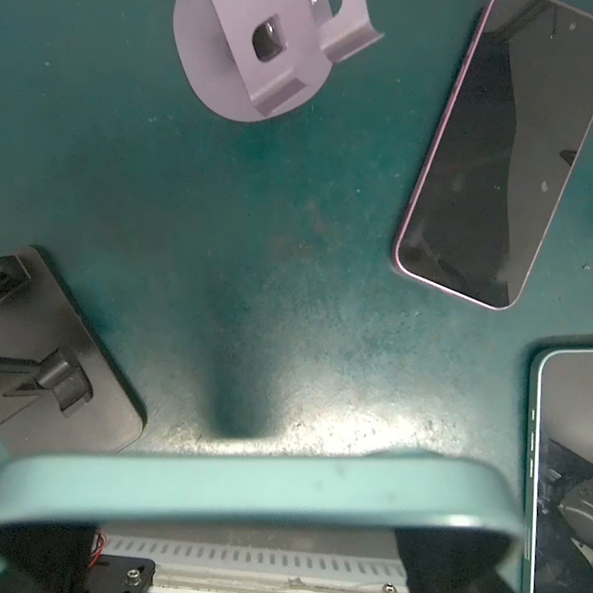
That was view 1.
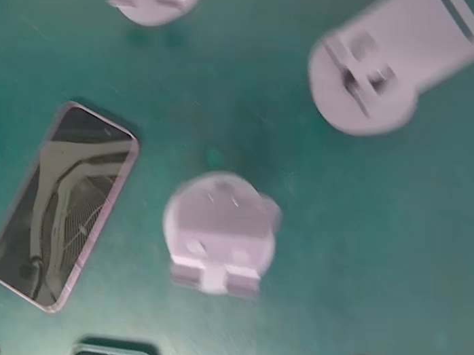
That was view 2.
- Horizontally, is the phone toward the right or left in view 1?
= right
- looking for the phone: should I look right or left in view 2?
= left
